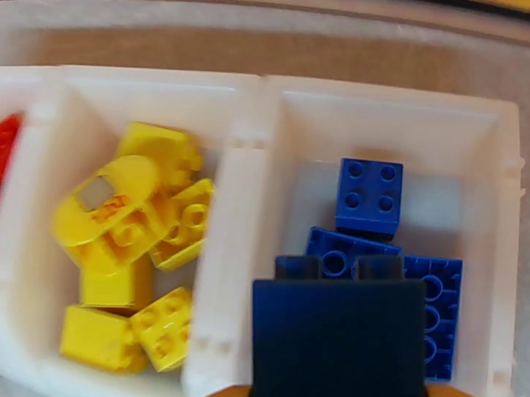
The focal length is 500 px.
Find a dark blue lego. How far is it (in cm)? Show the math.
Pixel: (369, 186)
Edge pixels: (365, 234), (372, 160)
Apparent size = √((372 - 365)² + (234 - 160)²) = 74 px
Real size ≈ 3.7 cm
Distance = focal length × real size / apparent size = 500 × 3.7 / 74 = 25.0 cm
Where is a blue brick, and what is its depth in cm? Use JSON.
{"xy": [336, 251], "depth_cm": 24.6}
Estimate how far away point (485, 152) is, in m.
0.231
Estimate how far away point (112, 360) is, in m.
0.219
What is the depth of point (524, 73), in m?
0.311
